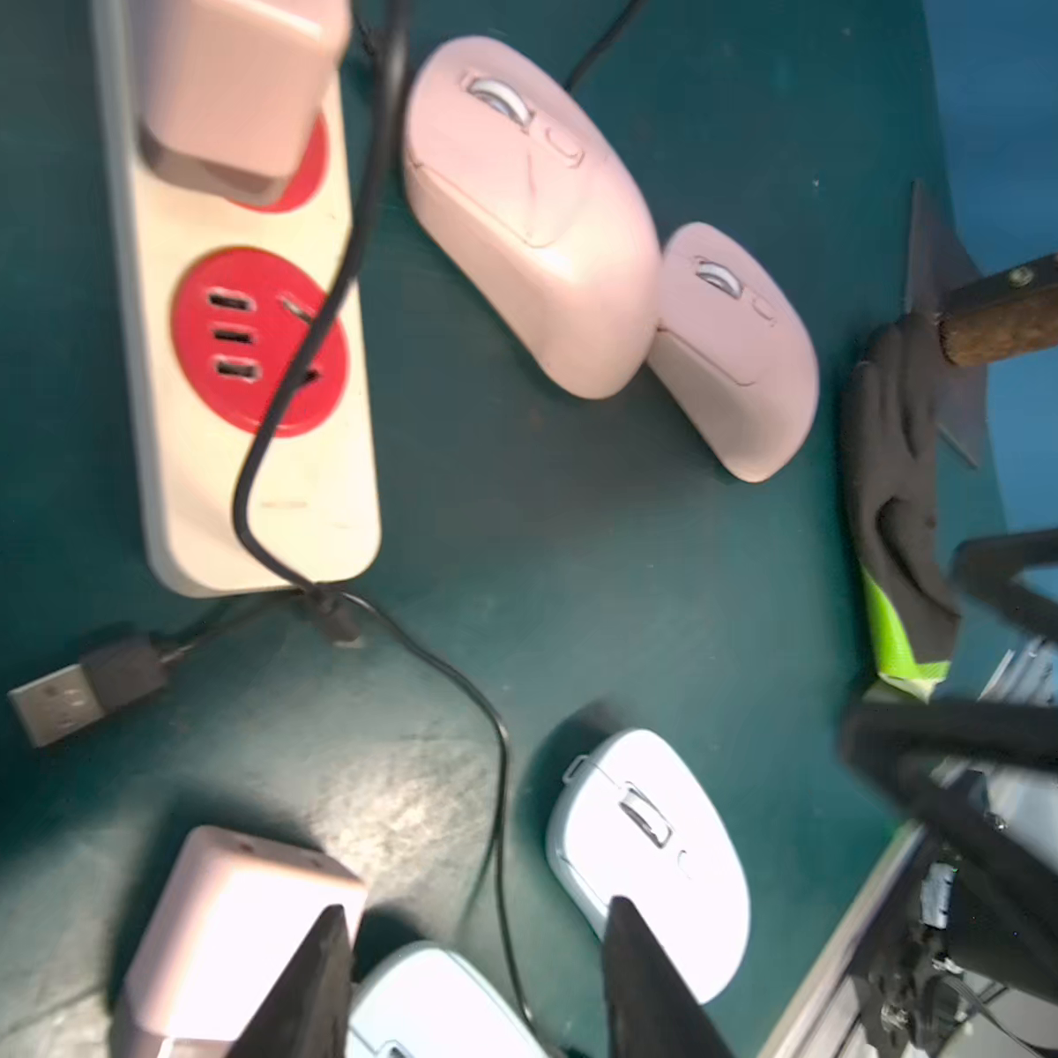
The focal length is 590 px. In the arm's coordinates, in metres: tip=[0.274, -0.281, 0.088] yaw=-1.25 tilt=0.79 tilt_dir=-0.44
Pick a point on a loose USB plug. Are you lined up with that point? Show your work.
Loose USB plug: pixel (90, 693)
Where the gripper would land, going straight down: (314, 793)
Error right in the image ≈ -0.051 m
Error up in the image ≈ 0.028 m
Image right, in the arm's axes = (cos(yaw), sin(yaw)) = (cos(-1.25), sin(-1.25)) = (0.315, -0.949)
Image up, in the arm's axes = (-sin(yaw), cos(yaw)) = (0.949, 0.315)
Move = error right × image right + error up × image up = -0.051 × (0.315, -0.949) + 0.028 × (0.949, 0.315) = (0.011, 0.057) m
Goal = tip + move = (0.274, -0.281) + (0.011, 0.057) = (0.285, -0.224) m
Length of the move = √(0.011² + 0.057²) = 0.058 m
Lined up (within 0.02 m)? 0.058 ≥ 0.02, so no
